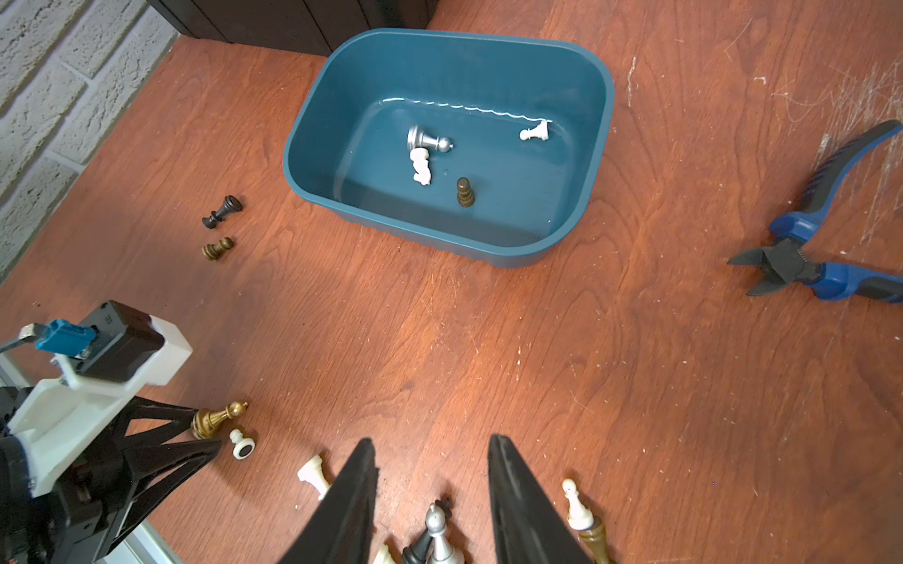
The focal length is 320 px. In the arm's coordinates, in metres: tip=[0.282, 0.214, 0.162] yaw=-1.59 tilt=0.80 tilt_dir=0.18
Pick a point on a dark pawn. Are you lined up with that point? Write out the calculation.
Dark pawn: at (464, 191)
Where the gripper would land if lowered straight down: (479, 416)
Offset right in the picture: about -0.005 m
Offset up in the picture: about 0.166 m
Picture right, in the arm's axes = (cos(yaw), sin(yaw)) = (cos(-1.59), sin(-1.59)) = (-0.019, -1.000)
Picture up, in the arm's axes = (-sin(yaw), cos(yaw)) = (1.000, -0.019)
Move = offset right * picture right + offset up * picture up = -0.005 * (-0.019, -1.000) + 0.166 * (1.000, -0.019) = (0.166, 0.002) m
New position = tip + move = (0.282, 0.214) + (0.166, 0.002) = (0.448, 0.216) m
Distance to move = sqrt(0.166^2 + 0.002^2) = 0.166 m
Lined up (within 0.02 m)? 0.166 >= 0.02, so no
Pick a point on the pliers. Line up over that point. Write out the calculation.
Pliers: at (787, 259)
Where the gripper would land if lowered straight down: (479, 416)
Offset right in the picture: about 0.205 m
Offset up in the picture: about 0.096 m
Picture right, in the arm's axes = (cos(yaw), sin(yaw)) = (cos(-1.59), sin(-1.59)) = (-0.019, -1.000)
Picture up, in the arm's axes = (-sin(yaw), cos(yaw)) = (1.000, -0.019)
Move = offset right * picture right + offset up * picture up = 0.205 * (-0.019, -1.000) + 0.096 * (1.000, -0.019) = (0.092, -0.207) m
New position = tip + move = (0.282, 0.214) + (0.092, -0.207) = (0.374, 0.007) m
Distance to move = sqrt(0.092^2 + (-0.207)^2) = 0.227 m
Lined up before the move (within 0.02 m)? 0.227 >= 0.02, so no
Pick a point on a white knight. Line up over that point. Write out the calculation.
White knight: at (420, 166)
Where the gripper would land if lowered straight down: (479, 416)
Offset right in the picture: about -0.048 m
Offset up in the picture: about 0.203 m
Picture right, in the arm's axes = (cos(yaw), sin(yaw)) = (cos(-1.59), sin(-1.59)) = (-0.019, -1.000)
Picture up, in the arm's axes = (-sin(yaw), cos(yaw)) = (1.000, -0.019)
Move = offset right * picture right + offset up * picture up = -0.048 * (-0.019, -1.000) + 0.203 * (1.000, -0.019) = (0.204, 0.044) m
New position = tip + move = (0.282, 0.214) + (0.204, 0.044) = (0.486, 0.258) m
Distance to move = sqrt(0.204^2 + 0.044^2) = 0.209 m
Lined up before the move (within 0.02 m)? 0.209 >= 0.02, so no
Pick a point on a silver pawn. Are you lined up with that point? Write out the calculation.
Silver pawn: at (427, 139)
Where the gripper would land if lowered straight down: (479, 416)
Offset right in the picture: about -0.041 m
Offset up in the picture: about 0.228 m
Picture right, in the arm's axes = (cos(yaw), sin(yaw)) = (cos(-1.59), sin(-1.59)) = (-0.019, -1.000)
Picture up, in the arm's axes = (-sin(yaw), cos(yaw)) = (1.000, -0.019)
Move = offset right * picture right + offset up * picture up = -0.041 * (-0.019, -1.000) + 0.228 * (1.000, -0.019) = (0.229, 0.037) m
New position = tip + move = (0.282, 0.214) + (0.229, 0.037) = (0.511, 0.251) m
Distance to move = sqrt(0.229^2 + 0.037^2) = 0.232 m
Lined up (within 0.02 m)? 0.232 >= 0.02, so no
